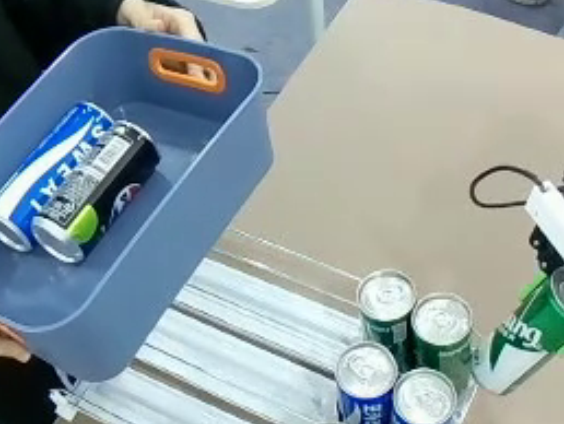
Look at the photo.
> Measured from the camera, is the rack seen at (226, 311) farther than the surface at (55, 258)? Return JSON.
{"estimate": true}
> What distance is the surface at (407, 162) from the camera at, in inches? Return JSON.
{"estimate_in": 36.8}
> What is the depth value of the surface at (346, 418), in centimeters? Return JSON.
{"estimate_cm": 65.9}
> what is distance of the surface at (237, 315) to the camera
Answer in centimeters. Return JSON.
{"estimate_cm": 82.5}
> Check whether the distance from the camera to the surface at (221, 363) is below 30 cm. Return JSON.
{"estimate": false}
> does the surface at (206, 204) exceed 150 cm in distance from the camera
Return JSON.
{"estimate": false}
